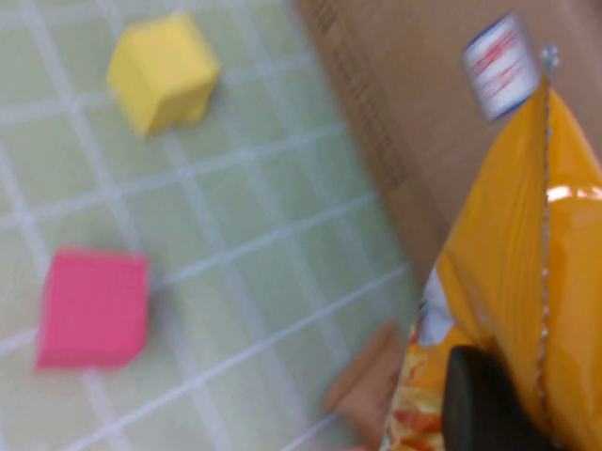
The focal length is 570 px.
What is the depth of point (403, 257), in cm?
33.8
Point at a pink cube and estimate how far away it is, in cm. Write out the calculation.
Location: (95, 305)
Edge pixels: (91, 364), (96, 251)
Span in the image = √((96 − 91)² + (364 − 251)²) = 113 px
True span ≈ 4.4 cm
Distance from the camera = focal length × true span ÷ span in the image = 570 × 4.4 ÷ 113 = 22.2 cm
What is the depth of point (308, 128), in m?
0.331
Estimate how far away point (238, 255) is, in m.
0.284
